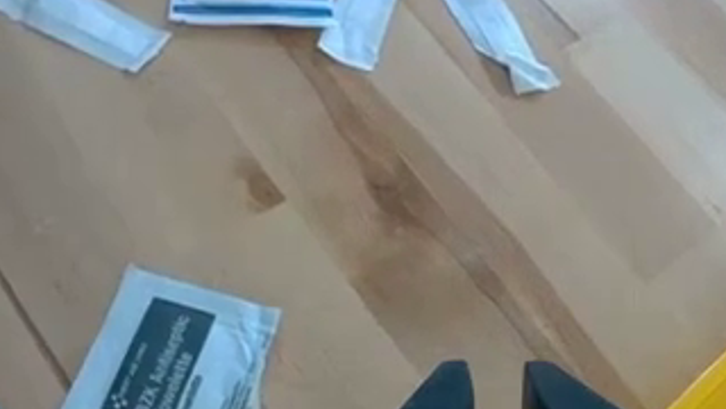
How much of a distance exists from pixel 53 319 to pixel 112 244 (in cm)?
2.9

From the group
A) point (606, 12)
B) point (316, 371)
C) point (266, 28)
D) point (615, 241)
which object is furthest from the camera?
point (606, 12)

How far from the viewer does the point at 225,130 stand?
0.867ft

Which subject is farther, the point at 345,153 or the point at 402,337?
the point at 345,153

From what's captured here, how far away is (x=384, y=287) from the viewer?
0.242 m

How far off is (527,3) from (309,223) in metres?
0.139

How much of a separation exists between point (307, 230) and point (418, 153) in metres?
0.051

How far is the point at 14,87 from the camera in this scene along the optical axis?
0.864ft

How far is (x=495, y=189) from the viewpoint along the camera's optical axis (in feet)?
0.869

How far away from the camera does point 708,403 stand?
23.0cm

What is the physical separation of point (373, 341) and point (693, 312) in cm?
11.5

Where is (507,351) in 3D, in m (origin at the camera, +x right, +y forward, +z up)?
(0.047, 0.234, -0.047)

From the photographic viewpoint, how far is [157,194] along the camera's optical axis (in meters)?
0.249

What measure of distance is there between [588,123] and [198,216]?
15.0 cm

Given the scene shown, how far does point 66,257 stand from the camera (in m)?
0.235

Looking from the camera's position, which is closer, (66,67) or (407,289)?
(407,289)

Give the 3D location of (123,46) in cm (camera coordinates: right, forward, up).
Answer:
(-8.3, 27.7, 5.5)

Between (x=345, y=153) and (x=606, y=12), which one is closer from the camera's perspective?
(x=345, y=153)

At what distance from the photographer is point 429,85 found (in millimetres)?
285

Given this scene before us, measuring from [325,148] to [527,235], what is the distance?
0.252ft

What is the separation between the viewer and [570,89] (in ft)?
0.958

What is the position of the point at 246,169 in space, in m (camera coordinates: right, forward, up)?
(-0.038, 0.257, 0.011)

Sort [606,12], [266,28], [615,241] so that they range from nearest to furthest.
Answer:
1. [615,241]
2. [266,28]
3. [606,12]
